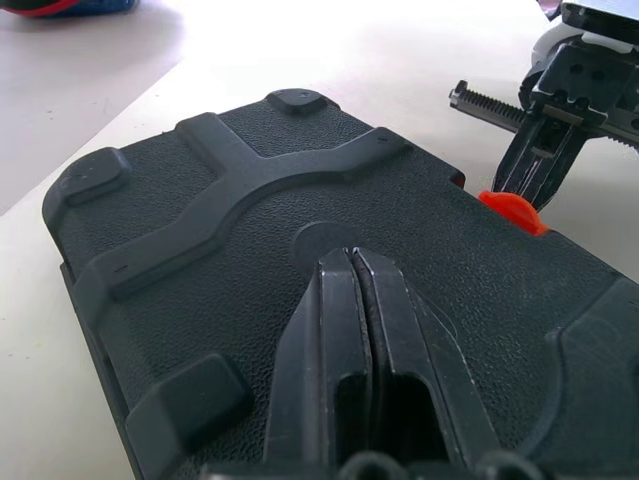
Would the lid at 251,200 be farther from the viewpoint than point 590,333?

yes

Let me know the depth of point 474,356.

around 9.8 cm

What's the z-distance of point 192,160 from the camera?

around 16.1 cm

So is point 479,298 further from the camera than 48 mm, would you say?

yes

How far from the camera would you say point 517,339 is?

around 10.3 cm

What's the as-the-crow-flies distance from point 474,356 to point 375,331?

around 4.8 cm

